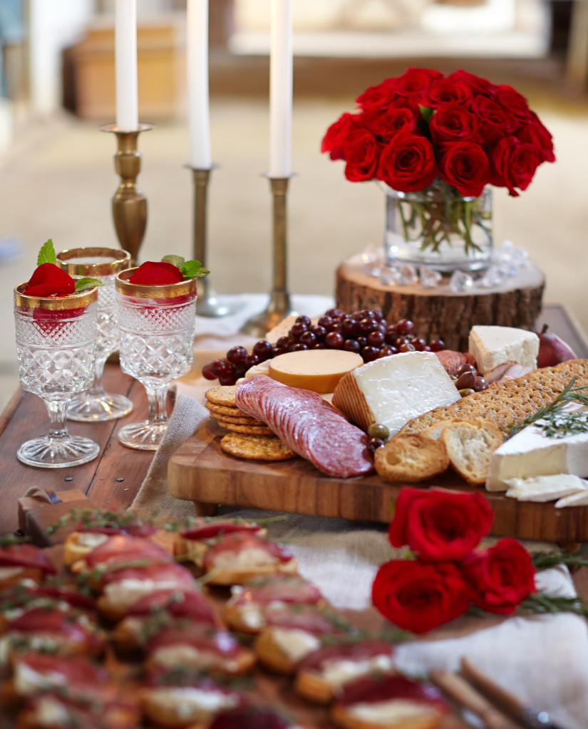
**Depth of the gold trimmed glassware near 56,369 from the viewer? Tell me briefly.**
The range from the camera to the gold trimmed glassware near 56,369 is 106.9 cm.

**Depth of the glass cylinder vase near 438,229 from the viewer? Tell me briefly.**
The range from the camera to the glass cylinder vase near 438,229 is 138.9 cm.

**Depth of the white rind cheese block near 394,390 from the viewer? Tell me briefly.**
The range from the camera to the white rind cheese block near 394,390 is 108.5 cm.

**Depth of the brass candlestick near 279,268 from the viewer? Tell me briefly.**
The range from the camera to the brass candlestick near 279,268 is 148.6 cm.

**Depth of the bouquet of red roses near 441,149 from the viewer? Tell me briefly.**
The range from the camera to the bouquet of red roses near 441,149 is 131.7 cm.

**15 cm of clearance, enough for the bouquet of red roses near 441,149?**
no

